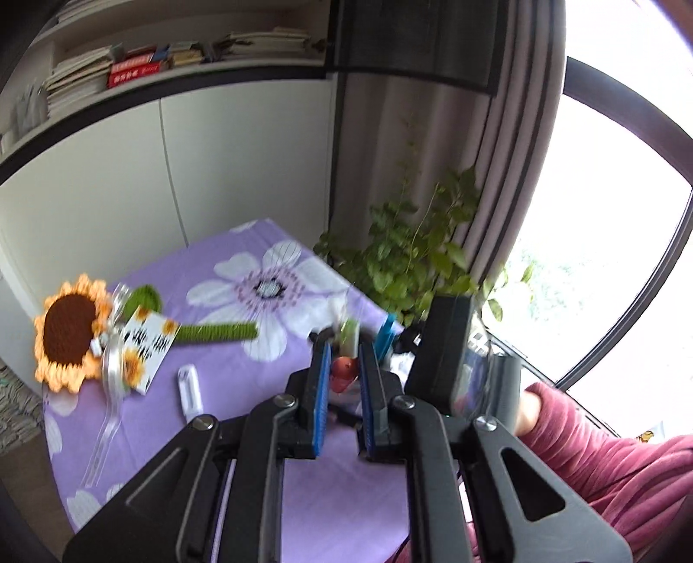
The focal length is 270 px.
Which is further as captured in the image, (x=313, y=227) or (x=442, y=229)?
(x=313, y=227)

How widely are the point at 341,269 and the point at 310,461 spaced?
563 millimetres

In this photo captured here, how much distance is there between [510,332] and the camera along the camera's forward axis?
0.968 m

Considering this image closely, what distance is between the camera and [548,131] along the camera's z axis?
40.6 cm

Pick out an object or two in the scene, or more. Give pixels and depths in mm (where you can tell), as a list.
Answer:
- crochet sunflower (71, 331)
- purple floral tablecloth (242, 355): 321 mm
- pen cup (368, 336)
- white correction tape (190, 390): 258 mm
- orange pen (344, 373): 118 mm

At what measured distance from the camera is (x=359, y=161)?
0.871 m

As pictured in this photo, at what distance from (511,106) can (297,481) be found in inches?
31.14

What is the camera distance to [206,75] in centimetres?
43.7

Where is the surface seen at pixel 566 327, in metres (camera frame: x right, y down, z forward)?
(0.851, 0.174, 0.768)

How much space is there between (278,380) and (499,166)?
2.183ft

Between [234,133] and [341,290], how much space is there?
53.2 cm

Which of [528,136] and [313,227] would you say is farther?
[313,227]

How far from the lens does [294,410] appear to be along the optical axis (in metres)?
0.076

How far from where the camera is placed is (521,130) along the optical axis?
45.4 centimetres

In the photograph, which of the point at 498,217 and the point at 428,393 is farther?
the point at 498,217

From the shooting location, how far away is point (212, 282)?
0.411 m

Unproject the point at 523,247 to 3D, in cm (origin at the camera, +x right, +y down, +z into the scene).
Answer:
(55.4, -11.3, 70.1)

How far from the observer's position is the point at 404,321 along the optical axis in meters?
0.704
